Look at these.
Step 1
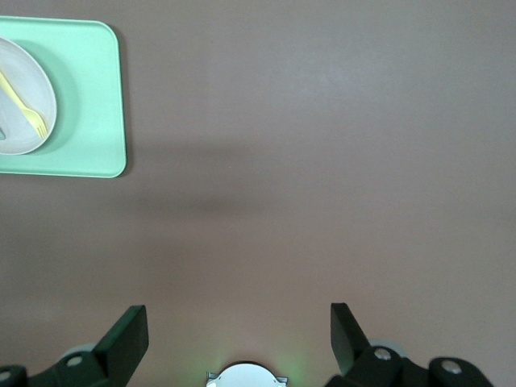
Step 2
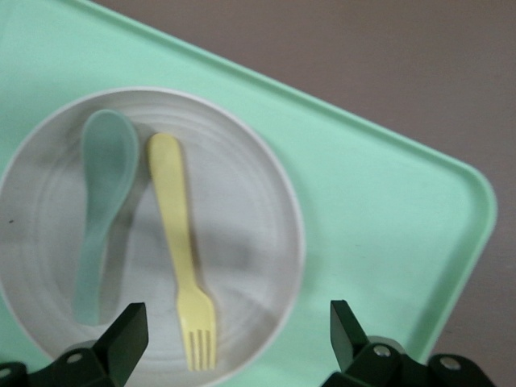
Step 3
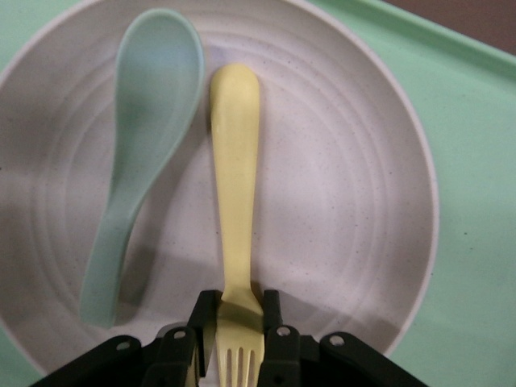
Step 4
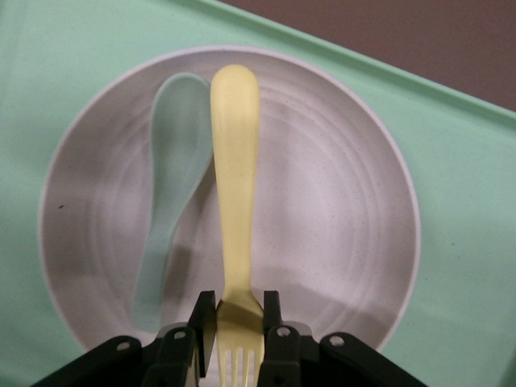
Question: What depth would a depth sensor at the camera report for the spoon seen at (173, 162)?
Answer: Approximately 17.4cm.

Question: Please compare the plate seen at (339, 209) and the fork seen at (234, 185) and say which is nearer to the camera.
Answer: The fork.

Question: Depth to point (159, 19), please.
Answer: Approximately 17.6cm.

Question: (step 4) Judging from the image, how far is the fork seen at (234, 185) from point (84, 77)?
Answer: Approximately 12.3cm.

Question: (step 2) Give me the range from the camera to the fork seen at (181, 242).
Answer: Approximately 21.3cm.

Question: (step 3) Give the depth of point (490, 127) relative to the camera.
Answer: Approximately 14.6cm.

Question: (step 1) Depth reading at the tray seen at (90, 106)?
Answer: Approximately 55.5cm.

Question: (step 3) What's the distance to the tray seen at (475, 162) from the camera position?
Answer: Approximately 14.8cm.

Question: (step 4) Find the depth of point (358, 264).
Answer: Approximately 18.6cm.

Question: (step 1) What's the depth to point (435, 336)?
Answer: Approximately 67.4cm.

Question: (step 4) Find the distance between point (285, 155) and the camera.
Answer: Approximately 18.0cm.

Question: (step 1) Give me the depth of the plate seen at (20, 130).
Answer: Approximately 57.0cm.

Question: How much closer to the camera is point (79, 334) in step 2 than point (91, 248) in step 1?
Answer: 41.3cm.

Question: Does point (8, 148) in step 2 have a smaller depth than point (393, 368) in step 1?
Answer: No.

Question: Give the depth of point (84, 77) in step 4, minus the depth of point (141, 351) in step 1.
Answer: 3.6cm.

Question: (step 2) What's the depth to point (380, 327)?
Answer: Approximately 21.9cm.

